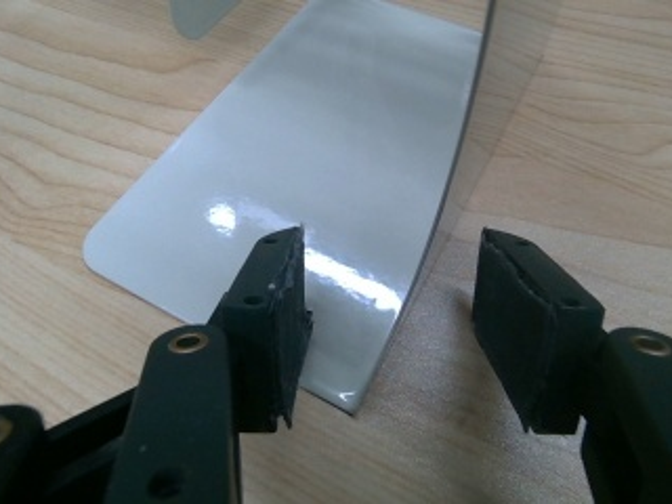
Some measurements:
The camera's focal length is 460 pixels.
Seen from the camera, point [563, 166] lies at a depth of 5.2 in.
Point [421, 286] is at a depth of 4.5 in.
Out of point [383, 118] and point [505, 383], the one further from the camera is point [383, 118].
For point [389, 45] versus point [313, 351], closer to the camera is point [313, 351].
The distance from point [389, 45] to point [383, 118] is 1.4 in.
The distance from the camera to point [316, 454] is 3.8 in.
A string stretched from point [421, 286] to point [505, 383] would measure 1.5 in.
